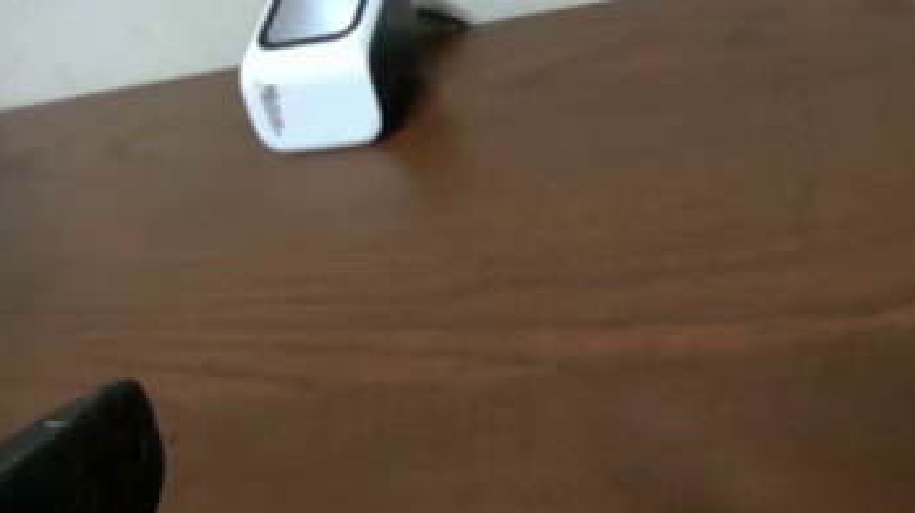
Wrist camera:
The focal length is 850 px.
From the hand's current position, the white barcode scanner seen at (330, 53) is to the left.
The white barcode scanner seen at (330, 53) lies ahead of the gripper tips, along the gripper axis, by 16 in.
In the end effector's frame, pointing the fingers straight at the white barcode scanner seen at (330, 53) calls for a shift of 6 in to the left and 4 in down.
